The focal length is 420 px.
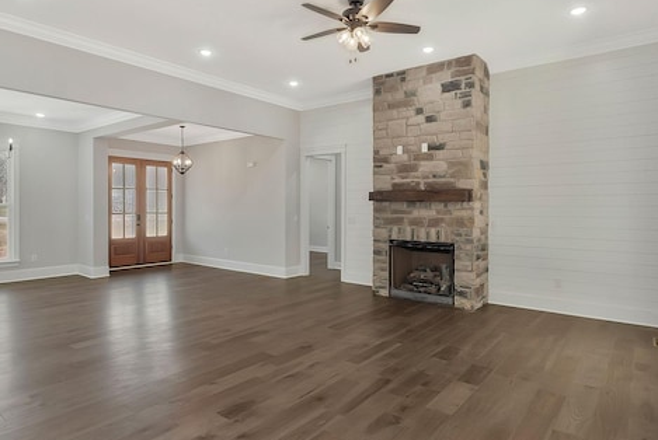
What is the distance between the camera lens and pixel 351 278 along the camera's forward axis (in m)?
7.31

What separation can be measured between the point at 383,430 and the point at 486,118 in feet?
14.4

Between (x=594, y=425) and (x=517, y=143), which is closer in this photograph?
(x=594, y=425)

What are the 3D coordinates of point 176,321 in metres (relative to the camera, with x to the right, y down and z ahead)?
(-1.79, 1.17, 4.94)

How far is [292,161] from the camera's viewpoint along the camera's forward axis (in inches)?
305

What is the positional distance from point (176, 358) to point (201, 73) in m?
3.85

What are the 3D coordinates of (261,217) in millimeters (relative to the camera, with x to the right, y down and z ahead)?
(-1331, -60, 8218)

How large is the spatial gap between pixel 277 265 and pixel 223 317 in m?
2.88

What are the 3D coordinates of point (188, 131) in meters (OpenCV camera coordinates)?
(-3.02, -1.92, 8.81)

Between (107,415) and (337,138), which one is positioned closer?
(107,415)

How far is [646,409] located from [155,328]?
4.36 meters

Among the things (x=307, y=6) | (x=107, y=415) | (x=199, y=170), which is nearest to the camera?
(x=107, y=415)

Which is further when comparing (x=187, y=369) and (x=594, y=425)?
(x=187, y=369)

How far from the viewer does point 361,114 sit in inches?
275

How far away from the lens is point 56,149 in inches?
313

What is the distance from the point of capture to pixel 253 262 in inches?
332

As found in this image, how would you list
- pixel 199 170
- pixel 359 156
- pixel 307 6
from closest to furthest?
pixel 307 6, pixel 359 156, pixel 199 170

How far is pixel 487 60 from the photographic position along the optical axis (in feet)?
18.0

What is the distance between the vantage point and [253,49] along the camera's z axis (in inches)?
193

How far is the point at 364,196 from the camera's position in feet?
23.0

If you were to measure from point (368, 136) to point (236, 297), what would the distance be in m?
3.28

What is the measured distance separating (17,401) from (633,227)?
5.99m

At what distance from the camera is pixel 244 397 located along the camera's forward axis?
3.07 meters
